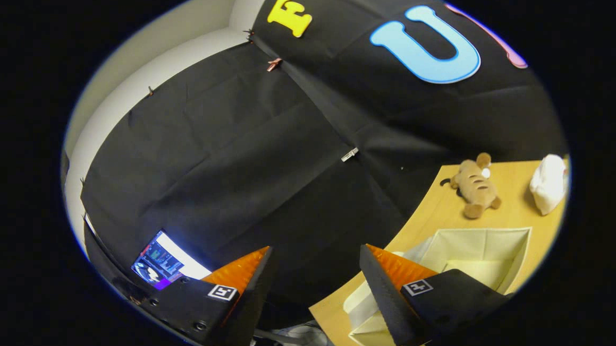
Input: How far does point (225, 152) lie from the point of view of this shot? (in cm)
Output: 71.0 cm
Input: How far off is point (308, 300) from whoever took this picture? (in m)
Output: 0.709 m
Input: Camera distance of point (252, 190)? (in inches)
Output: 28.4 in
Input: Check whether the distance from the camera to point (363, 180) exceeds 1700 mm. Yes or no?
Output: no
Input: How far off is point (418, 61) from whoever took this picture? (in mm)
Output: 362 mm
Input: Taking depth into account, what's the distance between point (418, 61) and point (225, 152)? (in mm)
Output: 852 mm
